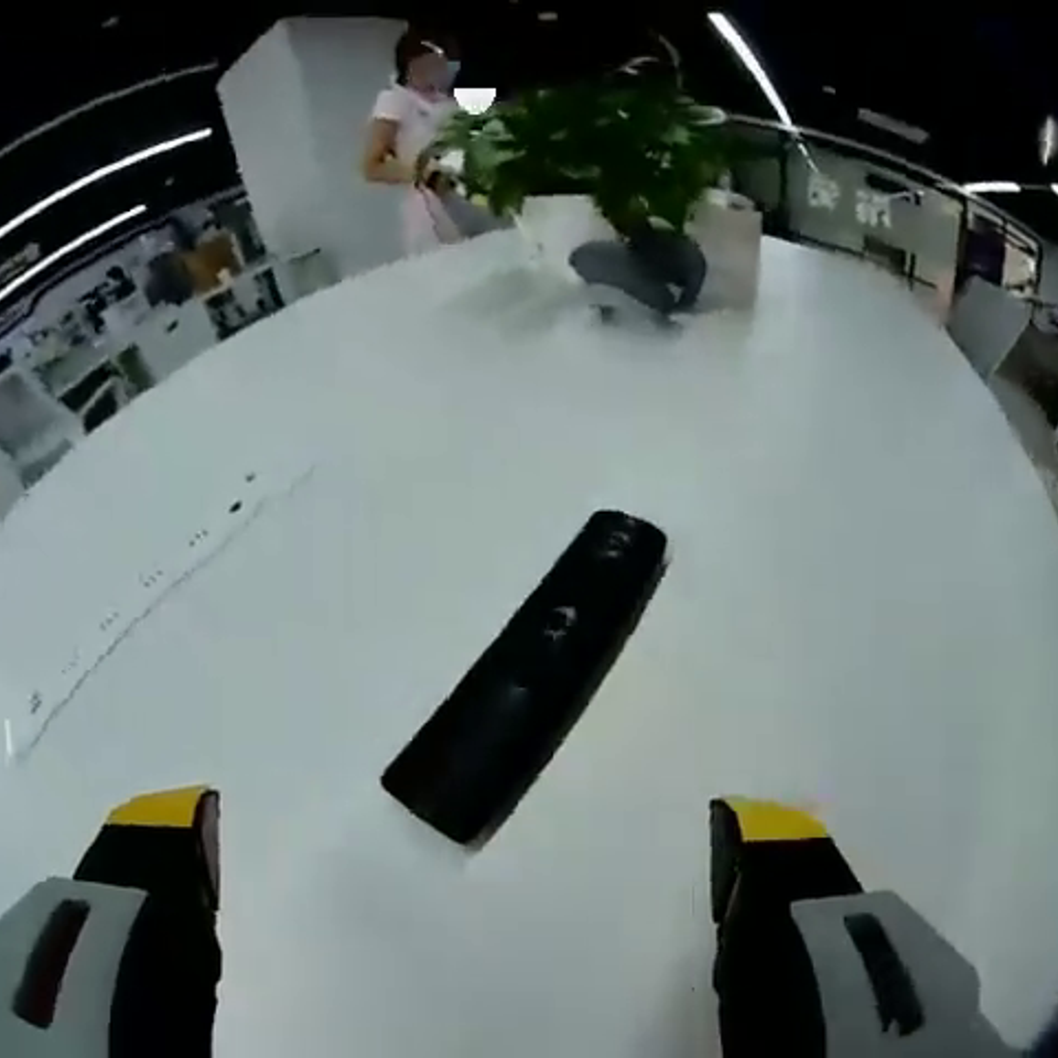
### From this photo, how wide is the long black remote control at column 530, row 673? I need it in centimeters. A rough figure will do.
4 centimeters

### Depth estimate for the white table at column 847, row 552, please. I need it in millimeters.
185 millimeters

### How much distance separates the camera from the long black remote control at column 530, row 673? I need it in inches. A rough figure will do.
7 inches

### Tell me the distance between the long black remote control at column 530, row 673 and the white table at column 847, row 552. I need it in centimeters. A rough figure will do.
18 centimeters

